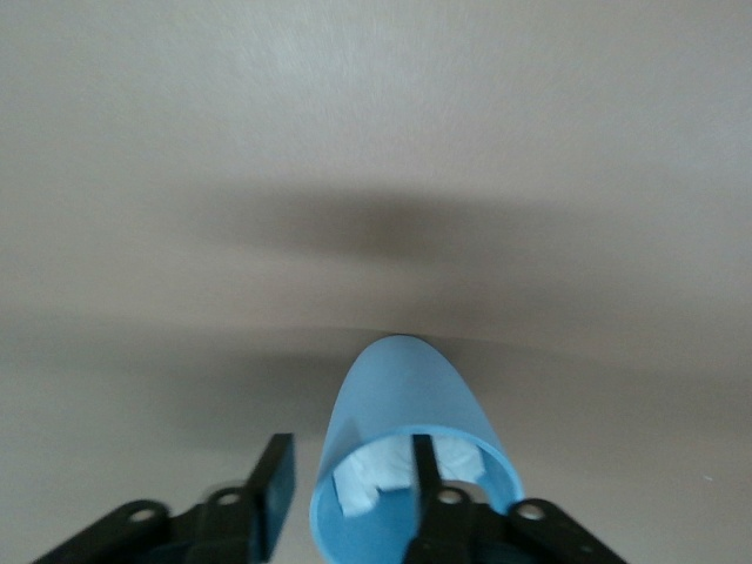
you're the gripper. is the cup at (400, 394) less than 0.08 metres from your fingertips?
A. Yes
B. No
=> A.
